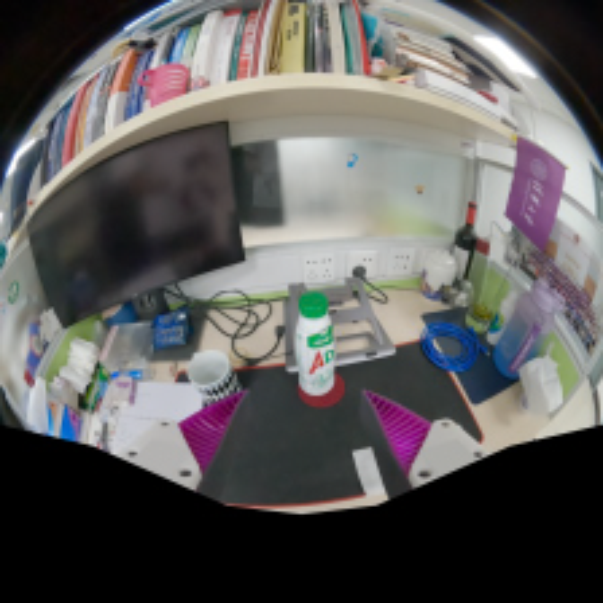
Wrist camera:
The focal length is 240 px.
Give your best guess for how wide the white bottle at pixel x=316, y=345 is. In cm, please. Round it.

5 centimeters

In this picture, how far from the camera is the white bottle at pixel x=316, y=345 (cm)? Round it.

33 centimeters

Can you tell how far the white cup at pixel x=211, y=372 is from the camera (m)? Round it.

0.39 meters

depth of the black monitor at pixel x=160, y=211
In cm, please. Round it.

37 centimeters

